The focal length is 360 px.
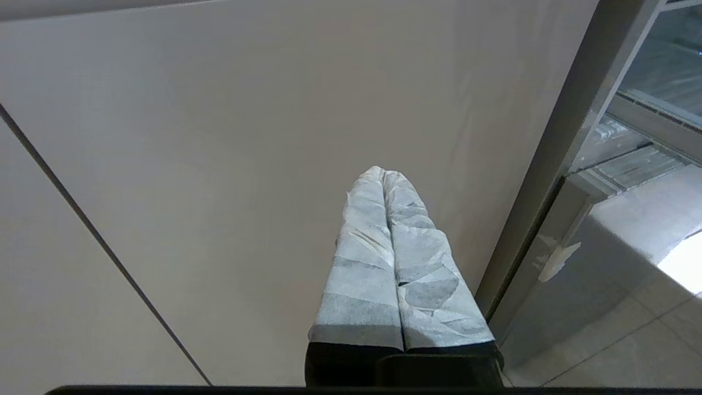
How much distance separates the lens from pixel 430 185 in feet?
1.298

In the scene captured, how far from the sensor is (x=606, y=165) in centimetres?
47.3

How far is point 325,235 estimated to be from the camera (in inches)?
15.52

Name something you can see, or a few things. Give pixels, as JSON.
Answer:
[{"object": "beige panel", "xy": [220, 164]}]
